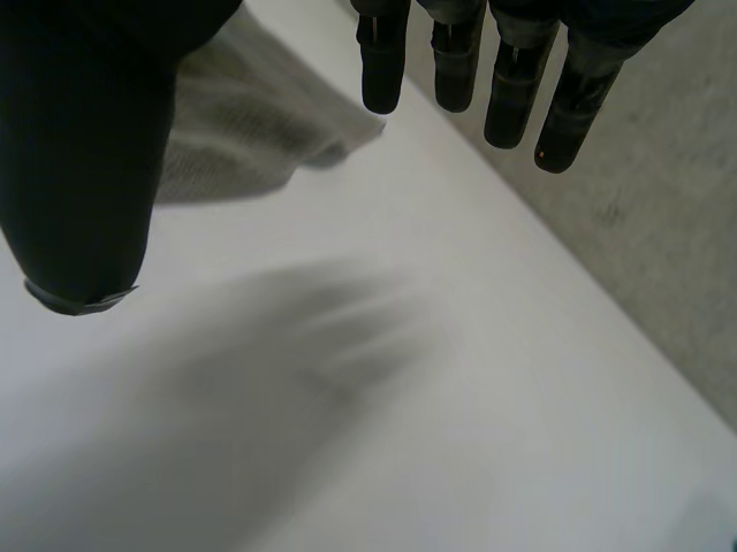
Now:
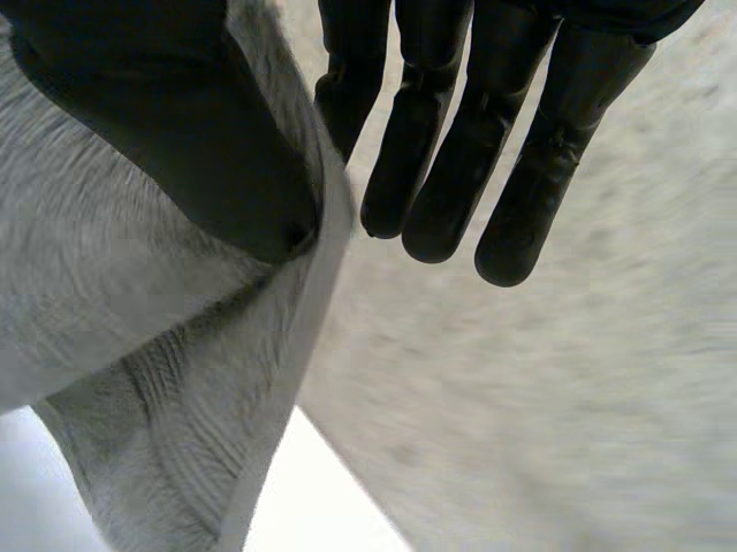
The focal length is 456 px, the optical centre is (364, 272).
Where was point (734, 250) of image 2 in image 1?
out of view
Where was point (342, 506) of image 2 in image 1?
[553, 252]
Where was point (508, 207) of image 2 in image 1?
moved
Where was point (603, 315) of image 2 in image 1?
out of view
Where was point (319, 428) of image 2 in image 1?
[520, 196]
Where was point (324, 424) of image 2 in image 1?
[525, 193]
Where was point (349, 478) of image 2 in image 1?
[551, 237]
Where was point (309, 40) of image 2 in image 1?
out of view
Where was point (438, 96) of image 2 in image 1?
moved
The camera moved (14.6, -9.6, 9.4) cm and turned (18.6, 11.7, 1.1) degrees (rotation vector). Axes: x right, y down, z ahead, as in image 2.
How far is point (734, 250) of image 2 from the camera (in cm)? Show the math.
In image 1: out of view, so can't triangulate
Depth: about 42.0 cm
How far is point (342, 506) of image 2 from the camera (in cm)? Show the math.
In image 1: (553, 252)
Lens distortion: small
With the camera's turn undone = (553, 252) rotated by (-18.6, -11.7, -1.1) degrees = (456, 398)
Shift in x = 456 - 342 = 114 px
Pixels from centre = 456 - 364 = 92 px
Depth = (focal length * move right - pixels from centre * move ahead) / shift = (456 * 14.6 - 92 * 9.4) / 114 = (6657.6 - 864.8) / 114 = 5792.8 / 114 = 50.8 cm
